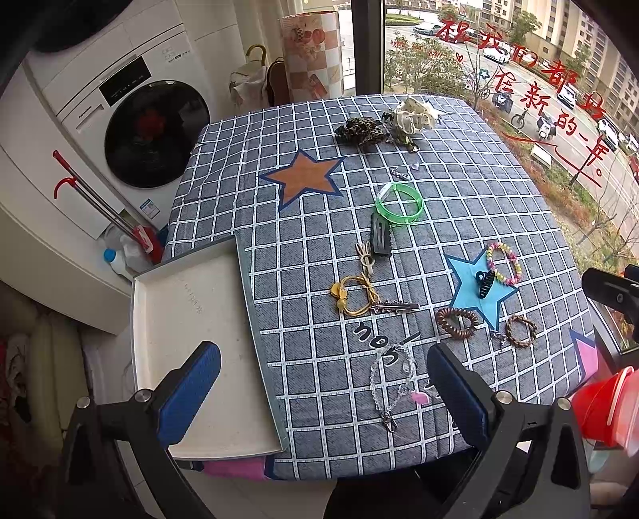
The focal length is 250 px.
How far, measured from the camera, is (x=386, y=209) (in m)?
0.350

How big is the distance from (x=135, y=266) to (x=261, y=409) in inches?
41.41

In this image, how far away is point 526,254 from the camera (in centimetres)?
31.5

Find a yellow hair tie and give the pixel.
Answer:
(354, 296)

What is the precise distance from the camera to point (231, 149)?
48.9cm

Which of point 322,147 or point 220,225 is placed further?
point 322,147

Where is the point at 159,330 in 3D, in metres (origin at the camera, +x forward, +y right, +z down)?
(0.325, -0.261, 0.092)

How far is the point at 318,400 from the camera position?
0.891 ft

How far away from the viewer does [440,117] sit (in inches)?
18.91

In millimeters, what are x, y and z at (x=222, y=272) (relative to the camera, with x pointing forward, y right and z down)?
(352, -151, 0)

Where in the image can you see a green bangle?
(398,203)

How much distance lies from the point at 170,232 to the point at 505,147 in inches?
30.45

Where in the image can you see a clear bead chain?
(393, 379)

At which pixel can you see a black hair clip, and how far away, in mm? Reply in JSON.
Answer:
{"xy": [380, 235], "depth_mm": 349}

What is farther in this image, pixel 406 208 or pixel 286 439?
pixel 406 208

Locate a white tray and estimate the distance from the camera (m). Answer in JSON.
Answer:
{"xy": [192, 319], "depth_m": 0.325}

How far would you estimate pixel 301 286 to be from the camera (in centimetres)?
33.5

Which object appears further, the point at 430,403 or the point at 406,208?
the point at 406,208

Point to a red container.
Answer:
[607,407]

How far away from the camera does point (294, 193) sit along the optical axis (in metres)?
0.405

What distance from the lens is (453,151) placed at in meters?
0.424

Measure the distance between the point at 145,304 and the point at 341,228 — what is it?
1.172 feet

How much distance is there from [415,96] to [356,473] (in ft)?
2.751
